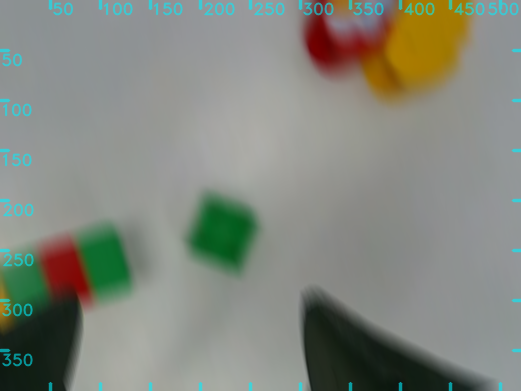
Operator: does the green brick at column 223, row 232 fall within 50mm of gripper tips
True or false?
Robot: False
